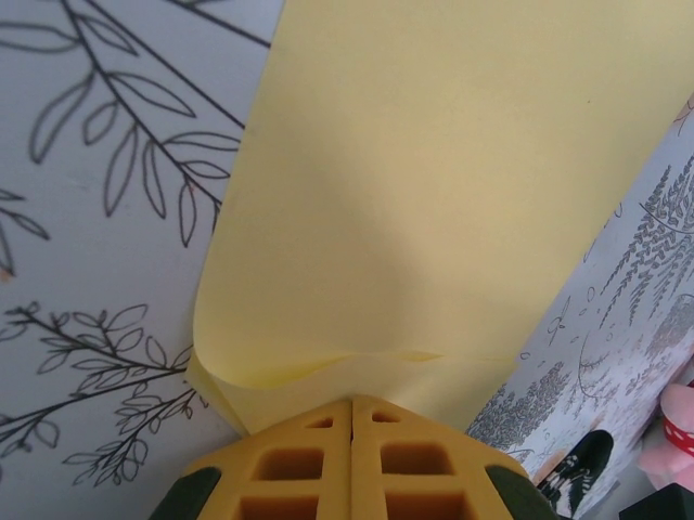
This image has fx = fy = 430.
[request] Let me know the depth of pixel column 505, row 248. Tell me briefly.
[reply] From where the picture was taken, pixel column 505, row 248 is about 10.1 cm away.
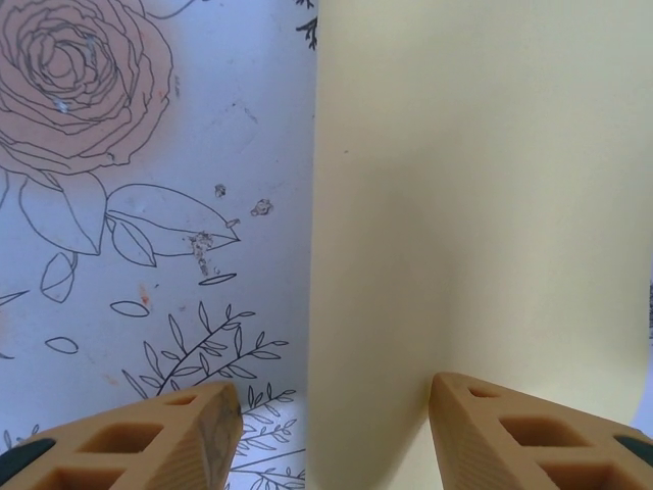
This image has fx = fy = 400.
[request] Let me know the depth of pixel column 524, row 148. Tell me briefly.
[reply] From where the picture was taken, pixel column 524, row 148 is about 9.1 cm away.
